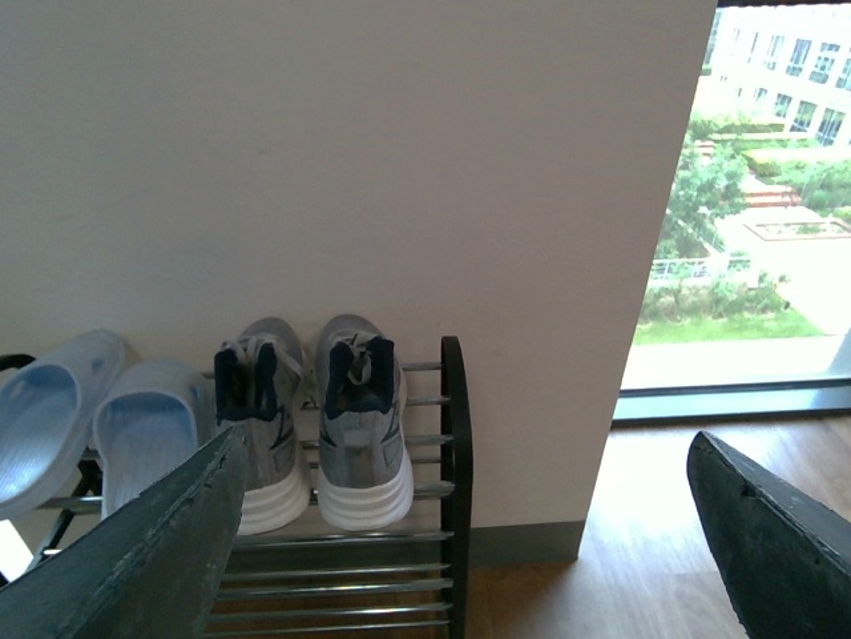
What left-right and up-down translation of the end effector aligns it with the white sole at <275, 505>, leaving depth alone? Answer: Left by 0.137 metres and down by 0.289 metres
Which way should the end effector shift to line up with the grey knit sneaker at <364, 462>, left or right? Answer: Left
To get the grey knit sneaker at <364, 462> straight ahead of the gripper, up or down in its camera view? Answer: Down
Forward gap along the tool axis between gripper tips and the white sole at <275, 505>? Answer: 0.238 metres
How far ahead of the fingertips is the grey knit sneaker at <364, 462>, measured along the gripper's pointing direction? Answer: 0.247 metres
